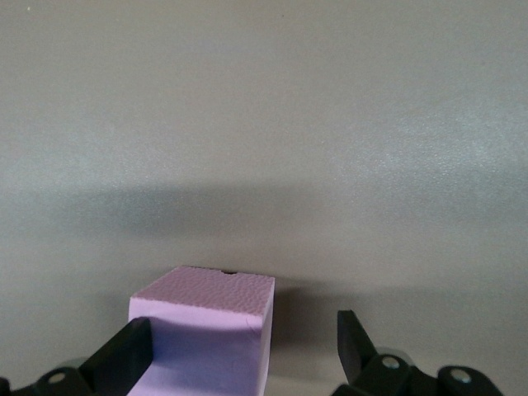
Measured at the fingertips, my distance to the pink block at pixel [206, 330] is 1.4 inches.
